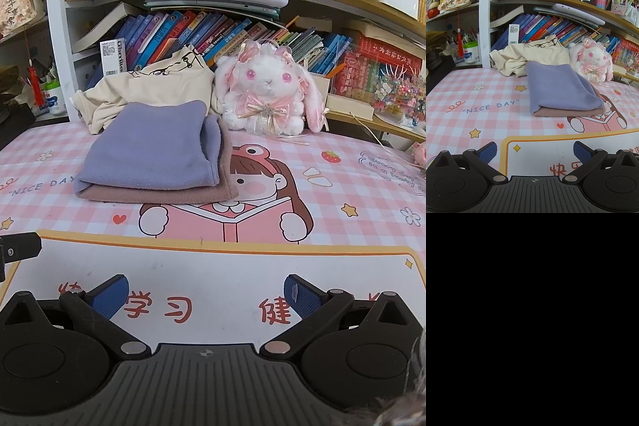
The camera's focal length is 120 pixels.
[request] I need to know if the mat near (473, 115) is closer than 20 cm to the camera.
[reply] no
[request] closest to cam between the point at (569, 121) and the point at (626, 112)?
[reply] point at (569, 121)
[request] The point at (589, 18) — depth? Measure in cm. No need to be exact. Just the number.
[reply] 35
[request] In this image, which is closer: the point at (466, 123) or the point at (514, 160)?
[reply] point at (514, 160)
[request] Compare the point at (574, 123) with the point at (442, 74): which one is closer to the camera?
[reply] point at (574, 123)
